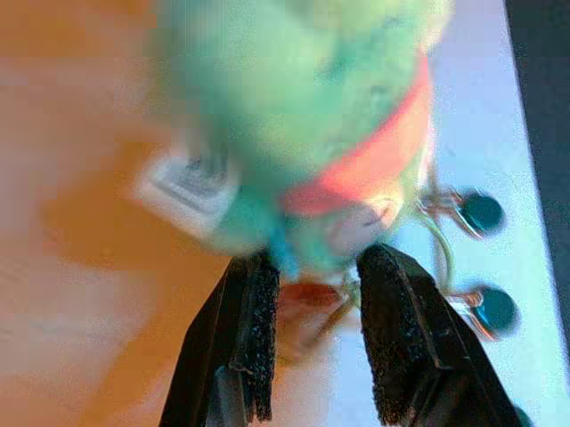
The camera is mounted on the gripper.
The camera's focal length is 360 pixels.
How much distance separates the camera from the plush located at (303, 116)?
roughly 2.7 in
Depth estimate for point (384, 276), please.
roughly 3.4 in
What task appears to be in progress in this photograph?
Grasping or moving a plush toy
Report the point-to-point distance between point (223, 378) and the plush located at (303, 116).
roughly 2.0 in
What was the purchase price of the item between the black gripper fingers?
The purchase price cannot be determined from this photograph.
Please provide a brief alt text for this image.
Blurred green plush toy at black gripper fingers
